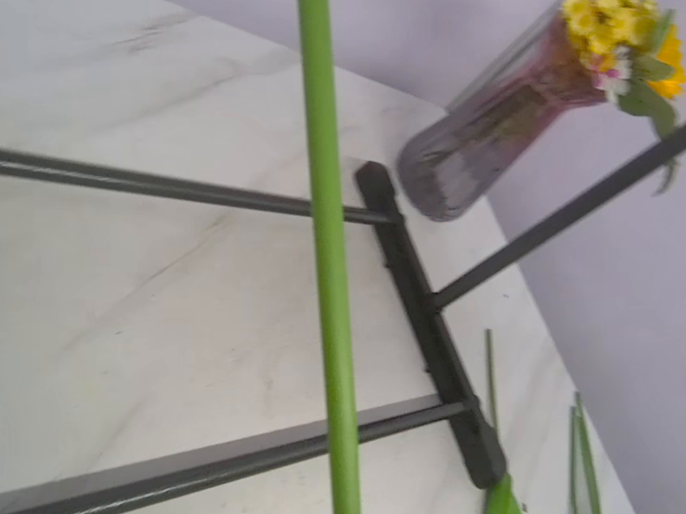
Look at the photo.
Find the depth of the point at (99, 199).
about 0.361 m
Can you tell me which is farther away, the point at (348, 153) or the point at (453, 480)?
the point at (348, 153)
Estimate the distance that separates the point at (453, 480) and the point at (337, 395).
about 0.413 m
